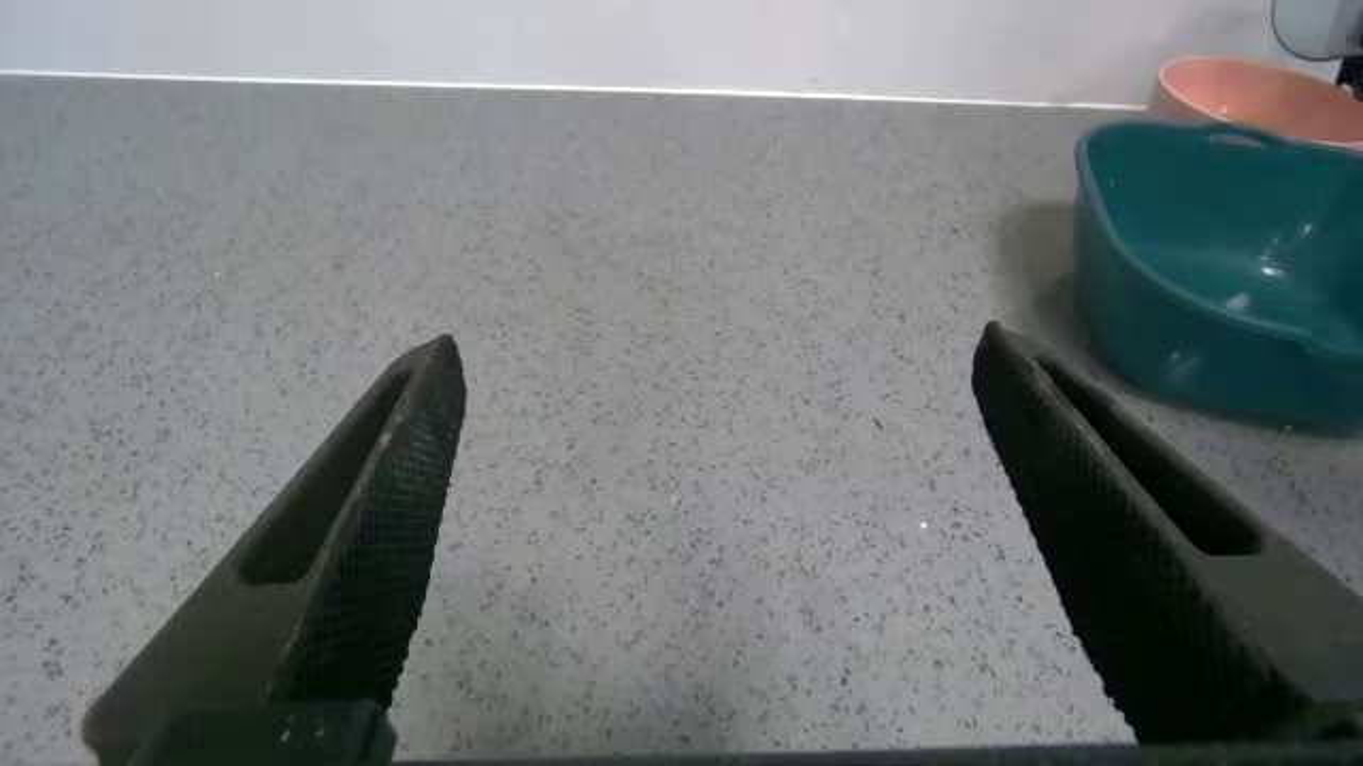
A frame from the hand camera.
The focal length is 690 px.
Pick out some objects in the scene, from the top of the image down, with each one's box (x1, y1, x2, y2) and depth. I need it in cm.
- pink bowl: [1148, 57, 1363, 149], 54.1 cm
- teal plastic basket: [1075, 121, 1363, 432], 45.2 cm

